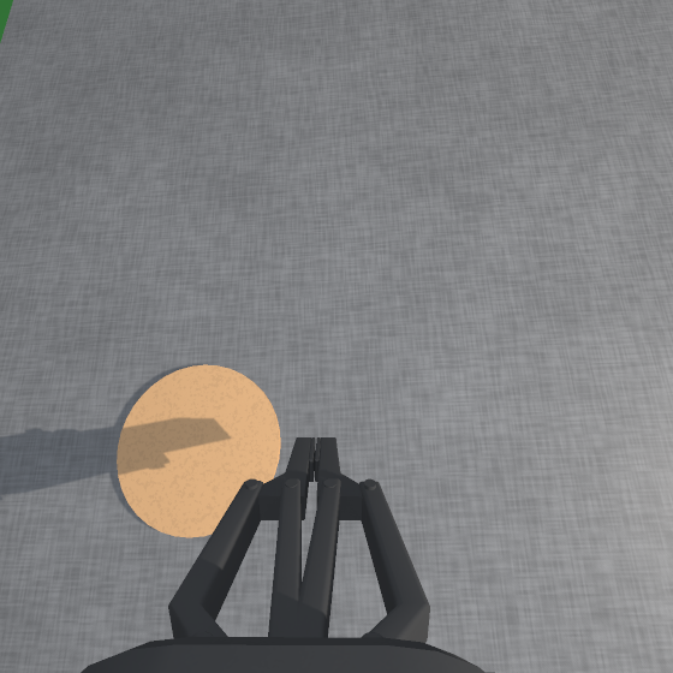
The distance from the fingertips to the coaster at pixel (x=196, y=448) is 0.082 m.
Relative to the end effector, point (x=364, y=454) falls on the right.
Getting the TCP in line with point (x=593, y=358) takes 0.159 m to the right and 0.025 m up.
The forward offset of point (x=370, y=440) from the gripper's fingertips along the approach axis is 0.034 m.
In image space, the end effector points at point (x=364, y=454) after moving down.
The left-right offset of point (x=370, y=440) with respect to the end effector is 0.029 m to the right.
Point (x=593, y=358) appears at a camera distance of 0.223 m.
